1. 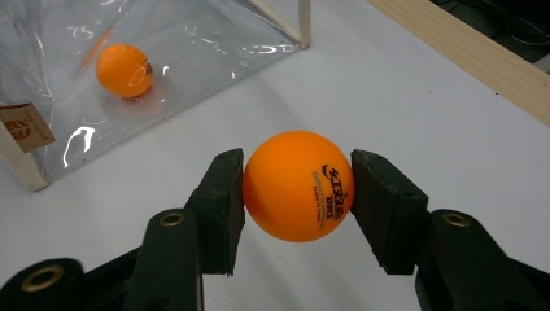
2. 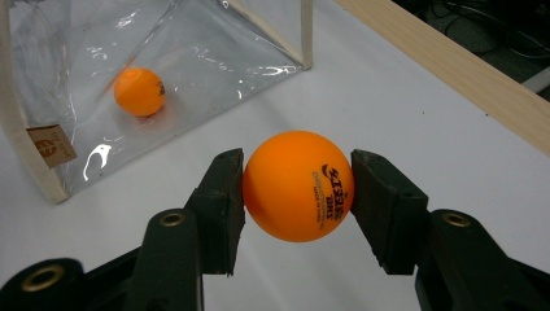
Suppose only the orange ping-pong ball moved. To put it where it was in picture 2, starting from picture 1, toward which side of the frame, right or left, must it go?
Left
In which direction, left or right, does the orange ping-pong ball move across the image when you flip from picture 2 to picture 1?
Right
